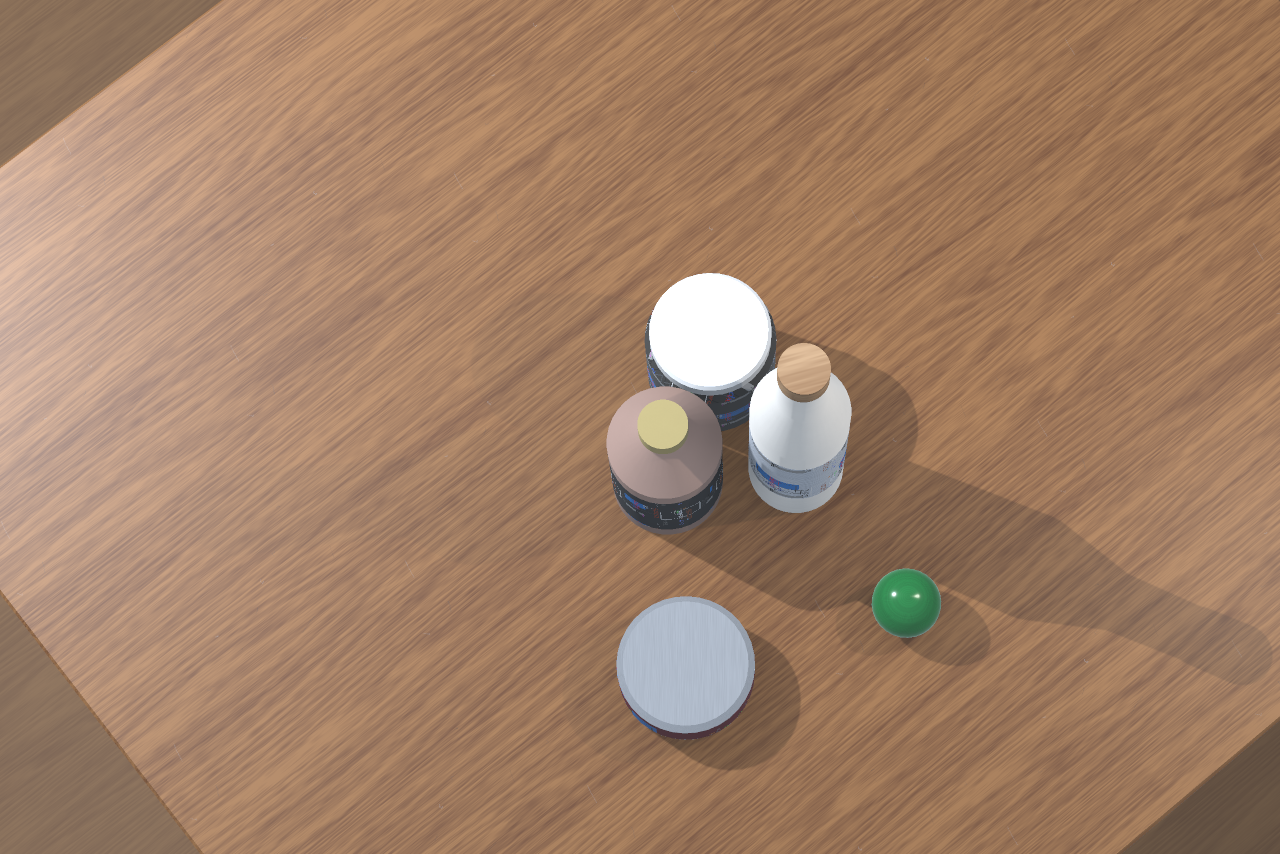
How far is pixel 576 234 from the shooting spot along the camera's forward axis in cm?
193.0

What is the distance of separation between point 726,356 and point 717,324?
2.1 cm

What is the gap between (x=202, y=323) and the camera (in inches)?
75.70

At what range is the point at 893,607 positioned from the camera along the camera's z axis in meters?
1.822

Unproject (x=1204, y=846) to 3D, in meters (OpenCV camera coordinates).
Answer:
(0.464, 0.345, 2.447)

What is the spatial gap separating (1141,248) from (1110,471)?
15.0 cm

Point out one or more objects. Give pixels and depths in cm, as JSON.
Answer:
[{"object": "can", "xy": [686, 667], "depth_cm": 182.2}, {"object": "ball", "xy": [906, 603], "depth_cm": 182.0}]

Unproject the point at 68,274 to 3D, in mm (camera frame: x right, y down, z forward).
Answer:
(-371, -99, 1934)

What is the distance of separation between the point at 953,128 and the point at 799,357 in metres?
0.337

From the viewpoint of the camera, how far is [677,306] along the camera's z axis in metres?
1.816

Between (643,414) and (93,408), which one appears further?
(93,408)

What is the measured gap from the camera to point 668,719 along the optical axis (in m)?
1.814

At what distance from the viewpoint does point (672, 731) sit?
5.957 feet

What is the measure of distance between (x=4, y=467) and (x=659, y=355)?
434 mm

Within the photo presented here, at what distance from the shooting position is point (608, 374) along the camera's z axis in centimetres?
190.6

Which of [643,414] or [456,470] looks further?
[456,470]

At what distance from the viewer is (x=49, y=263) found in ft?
6.352
